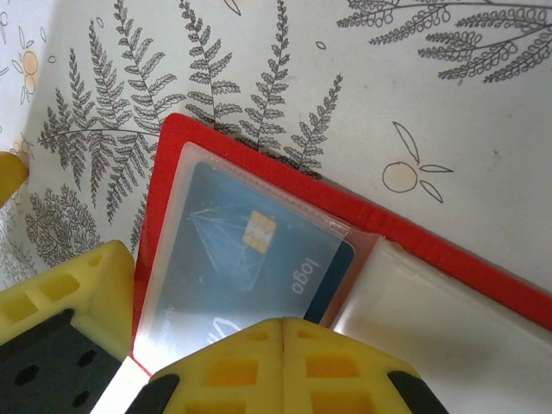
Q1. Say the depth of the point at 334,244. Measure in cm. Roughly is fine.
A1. 9cm from the camera.

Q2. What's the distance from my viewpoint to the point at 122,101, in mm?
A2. The camera is 133mm from the point at 122,101.

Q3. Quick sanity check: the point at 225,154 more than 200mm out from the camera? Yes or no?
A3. no

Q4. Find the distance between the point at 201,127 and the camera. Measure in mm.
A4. Looks like 107mm.

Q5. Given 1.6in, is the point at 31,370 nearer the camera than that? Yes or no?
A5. no

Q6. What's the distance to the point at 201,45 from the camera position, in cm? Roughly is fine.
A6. That's 11cm.

